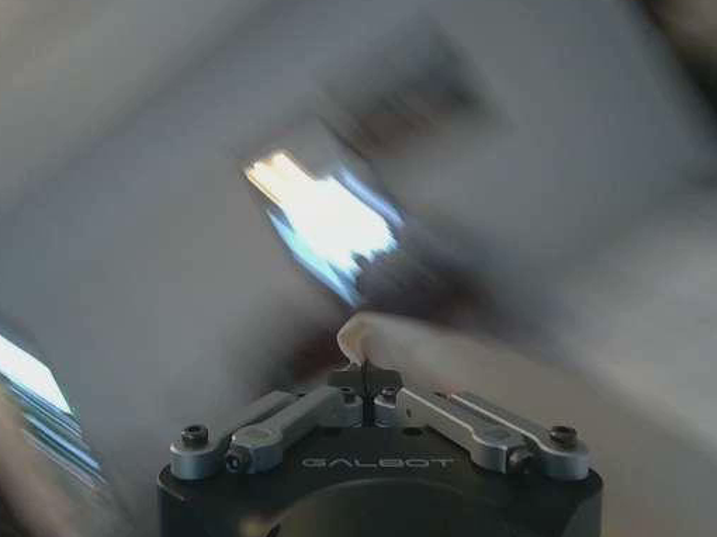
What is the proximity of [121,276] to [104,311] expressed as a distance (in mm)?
248

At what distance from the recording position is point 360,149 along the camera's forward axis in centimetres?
323.7

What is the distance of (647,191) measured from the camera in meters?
3.292

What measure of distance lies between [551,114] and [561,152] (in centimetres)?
22.8

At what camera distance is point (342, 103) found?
3.182 metres

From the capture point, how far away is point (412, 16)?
3.095 meters

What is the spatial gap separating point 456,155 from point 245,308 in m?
1.566

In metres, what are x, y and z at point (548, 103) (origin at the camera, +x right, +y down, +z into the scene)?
(1.102, -0.960, 3.211)

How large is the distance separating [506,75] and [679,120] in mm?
1040

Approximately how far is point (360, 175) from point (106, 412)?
2200mm

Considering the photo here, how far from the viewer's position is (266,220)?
3280mm

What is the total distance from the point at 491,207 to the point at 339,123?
102.7cm

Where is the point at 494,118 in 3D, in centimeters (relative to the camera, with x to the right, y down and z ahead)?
(78.8, -87.5, 322.5)

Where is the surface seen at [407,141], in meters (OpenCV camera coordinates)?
(0.283, -0.751, 3.248)

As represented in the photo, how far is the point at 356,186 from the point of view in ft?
10.657

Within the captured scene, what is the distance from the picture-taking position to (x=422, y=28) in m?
3.118

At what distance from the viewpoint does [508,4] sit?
312.8cm

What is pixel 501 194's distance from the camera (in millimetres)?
3290
